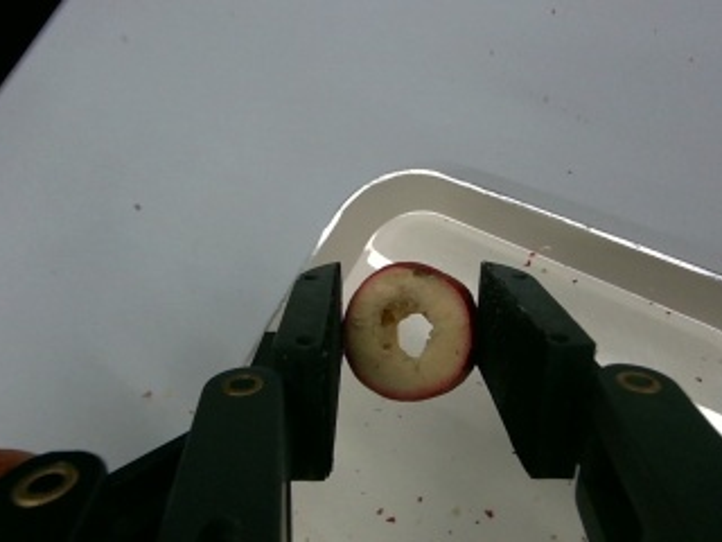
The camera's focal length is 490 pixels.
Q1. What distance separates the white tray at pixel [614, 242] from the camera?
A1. 5.5 inches, roughly.

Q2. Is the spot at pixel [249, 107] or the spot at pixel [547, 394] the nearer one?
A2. The spot at pixel [547, 394] is in front.

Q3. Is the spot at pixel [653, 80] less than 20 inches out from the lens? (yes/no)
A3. Yes.

